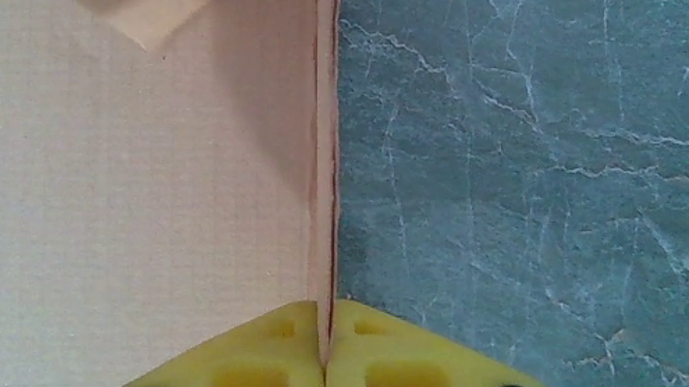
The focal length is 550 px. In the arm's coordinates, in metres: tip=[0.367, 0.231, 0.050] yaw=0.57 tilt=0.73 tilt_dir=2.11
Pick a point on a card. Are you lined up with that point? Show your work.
Card: pixel (84, 169)
Going straight down, the gripper lands at: (323, 314)
Error right in the image ≈ -0.056 m
Error up in the image ≈ 0.032 m
Image right, in the arm's axes = (cos(yaw), sin(yaw)) = (cos(0.57), sin(0.57)) = (0.842, 0.540)
Image up, in the arm's axes = (-sin(yaw), cos(yaw)) = (-0.540, 0.842)
Move = error right × image right + error up × image up = -0.056 × (0.842, 0.540) + 0.032 × (-0.540, 0.842) = (-0.064, -0.003) m
Goal = tip + move = (0.367, 0.231) + (-0.064, -0.003) = (0.303, 0.228) m
Distance to move = √((-0.064)² + (-0.003)²) = 0.064 m
Lined up (within 0.02 m)? 0.064 ≥ 0.02, so no
